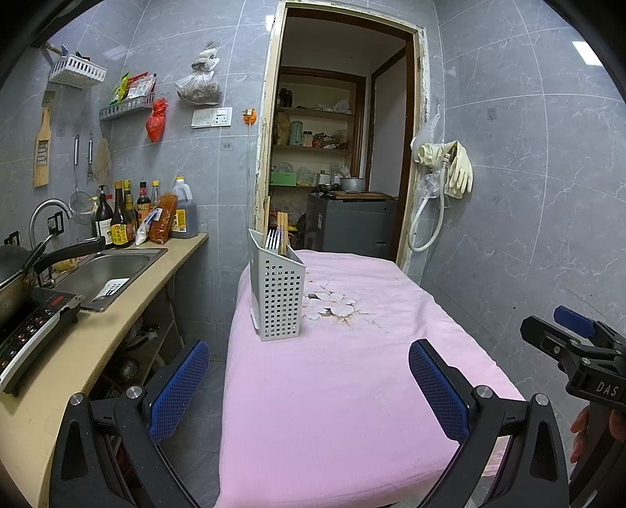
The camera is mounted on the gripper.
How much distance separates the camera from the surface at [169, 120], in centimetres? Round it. 74 cm
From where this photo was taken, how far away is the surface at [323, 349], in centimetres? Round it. 39 cm
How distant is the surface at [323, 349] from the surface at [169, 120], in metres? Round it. 1.05 m
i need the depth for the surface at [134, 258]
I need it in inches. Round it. 28 in
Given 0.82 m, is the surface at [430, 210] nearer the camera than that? no
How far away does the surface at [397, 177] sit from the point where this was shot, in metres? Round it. 1.46 m
